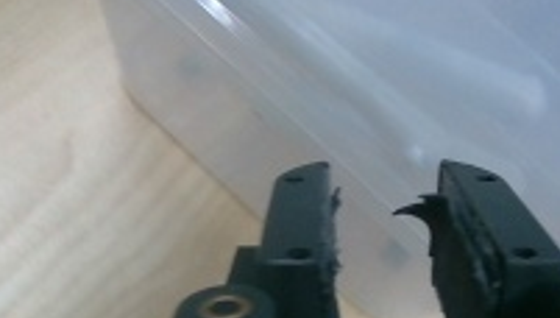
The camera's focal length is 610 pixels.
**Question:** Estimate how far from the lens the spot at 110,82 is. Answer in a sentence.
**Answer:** The depth of the spot at 110,82 is 27 cm.

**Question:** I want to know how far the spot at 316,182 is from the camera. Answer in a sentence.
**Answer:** The spot at 316,182 is at a depth of 11 cm.

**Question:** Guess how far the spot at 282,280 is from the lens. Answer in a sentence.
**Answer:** The range from the camera to the spot at 282,280 is 8 cm.

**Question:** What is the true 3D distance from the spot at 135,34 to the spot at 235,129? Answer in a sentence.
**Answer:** distance from the spot at 135,34 to the spot at 235,129 is roughly 5 cm

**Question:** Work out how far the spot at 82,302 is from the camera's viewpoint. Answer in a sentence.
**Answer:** The camera is separated from the spot at 82,302 by 23 cm.

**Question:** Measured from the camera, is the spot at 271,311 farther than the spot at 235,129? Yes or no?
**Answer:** No.

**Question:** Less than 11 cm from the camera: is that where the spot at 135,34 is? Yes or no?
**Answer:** No.

